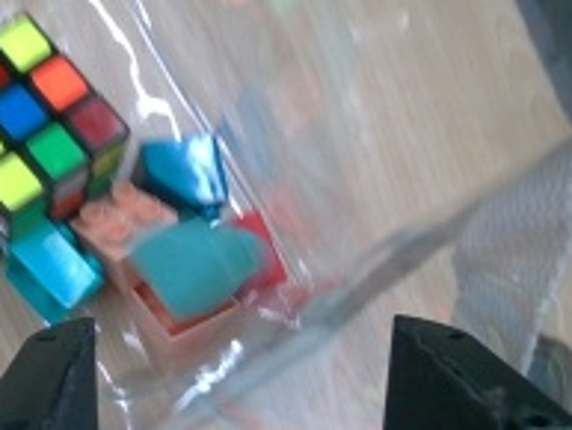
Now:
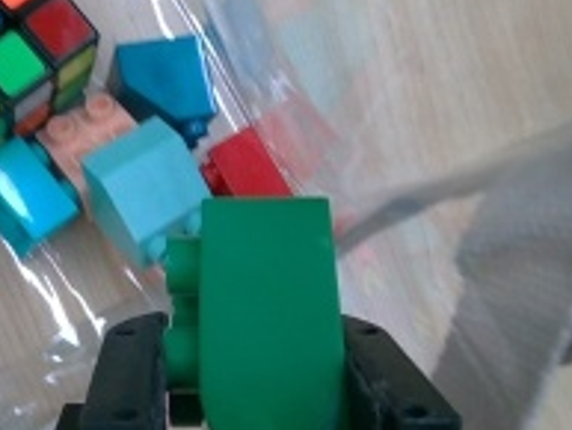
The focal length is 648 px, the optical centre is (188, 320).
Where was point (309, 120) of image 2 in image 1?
[309, 209]
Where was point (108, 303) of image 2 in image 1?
[128, 369]
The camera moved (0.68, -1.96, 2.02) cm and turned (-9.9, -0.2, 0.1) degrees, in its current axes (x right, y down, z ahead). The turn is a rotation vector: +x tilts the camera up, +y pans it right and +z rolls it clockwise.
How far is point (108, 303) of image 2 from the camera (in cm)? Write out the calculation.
In image 1: (128, 369)
Lens distortion: small
With the camera's turn undone = (128, 369) rotated by (9.9, 0.2, -0.1) degrees = (130, 257)
Disparity in y = 257 - 303 = -46 px
Pixels from centre = 257 - 320 = -63 px
Depth = (focal length × move down - pixels from centre × move ahead) / disparity = (648 × (-1.96) - (-63) × 2.02) / (-46) = (-1270.08 - (-127.26)) / (-46) = -1142.82 / (-46) = 24.8 cm
